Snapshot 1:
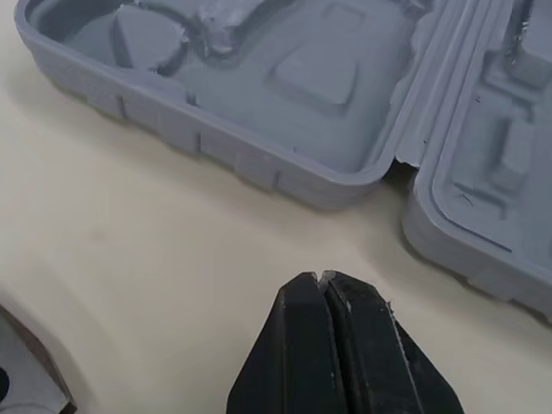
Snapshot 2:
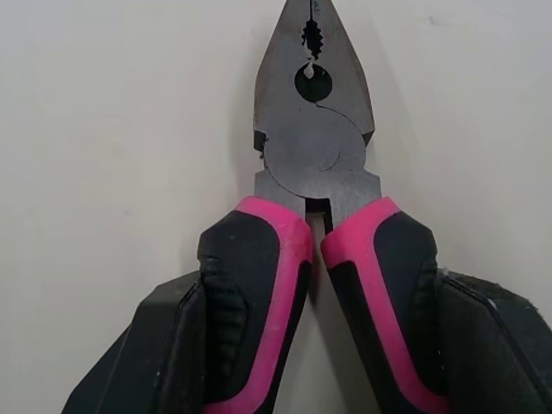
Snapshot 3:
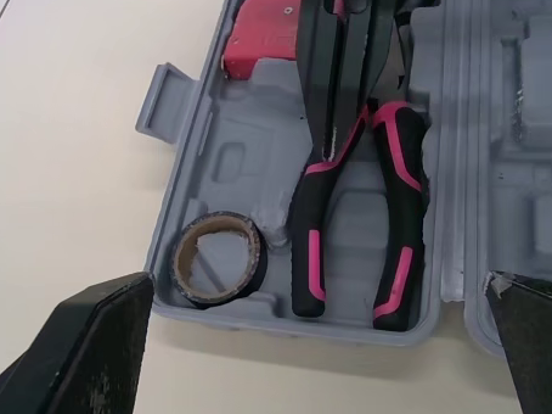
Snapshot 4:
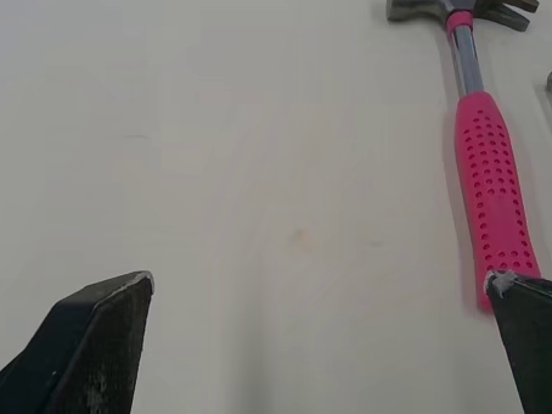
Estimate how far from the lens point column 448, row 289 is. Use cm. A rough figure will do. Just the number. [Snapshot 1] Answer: 14
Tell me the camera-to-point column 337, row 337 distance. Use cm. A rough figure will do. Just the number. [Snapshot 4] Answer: 18
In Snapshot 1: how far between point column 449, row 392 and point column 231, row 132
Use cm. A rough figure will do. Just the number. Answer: 9
